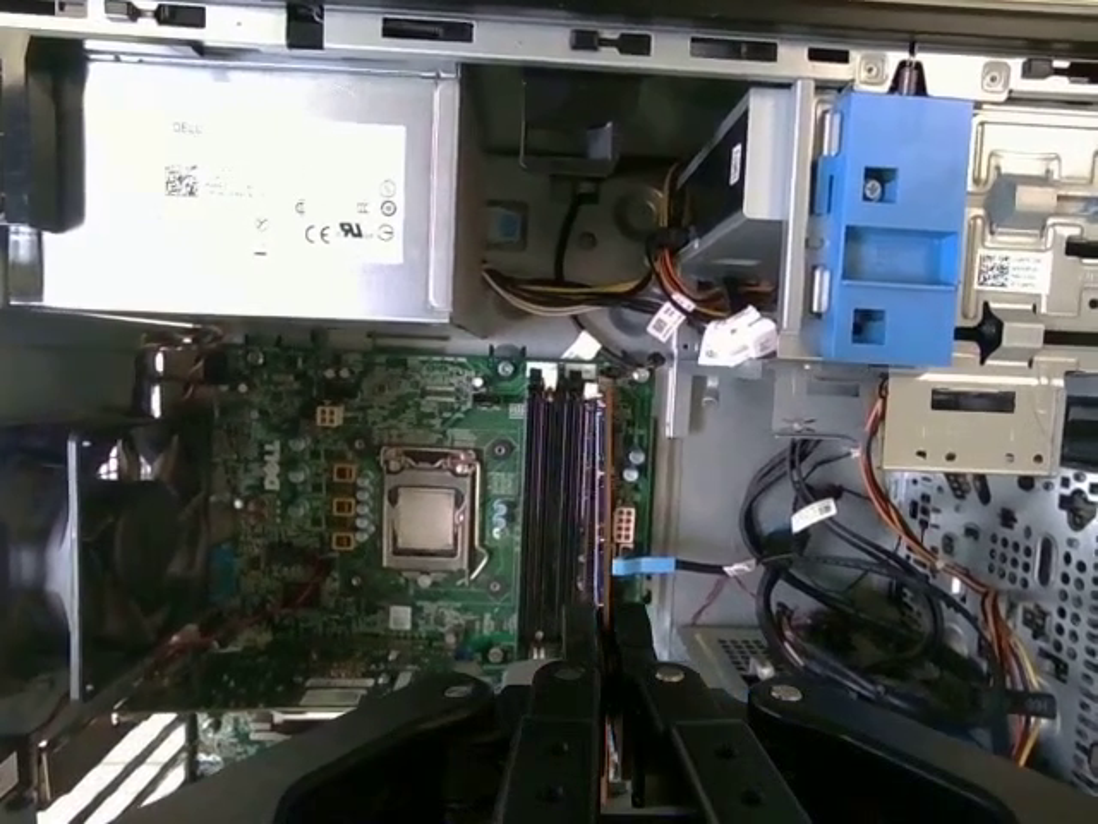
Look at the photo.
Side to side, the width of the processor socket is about 49 mm.
